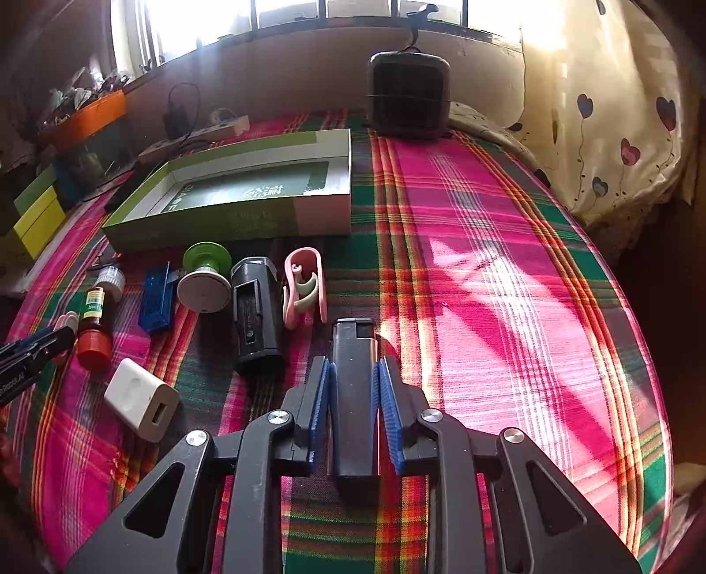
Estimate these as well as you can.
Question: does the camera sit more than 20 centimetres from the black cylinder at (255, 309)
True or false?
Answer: False

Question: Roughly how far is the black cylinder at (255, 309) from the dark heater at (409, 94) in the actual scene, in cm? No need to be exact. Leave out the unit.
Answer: 35

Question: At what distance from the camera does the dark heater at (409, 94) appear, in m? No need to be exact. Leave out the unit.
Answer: 0.29

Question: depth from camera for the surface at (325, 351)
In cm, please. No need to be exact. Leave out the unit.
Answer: 14

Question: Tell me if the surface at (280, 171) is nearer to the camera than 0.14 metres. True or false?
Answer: False

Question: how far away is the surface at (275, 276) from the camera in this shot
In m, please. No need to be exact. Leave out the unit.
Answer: 0.16

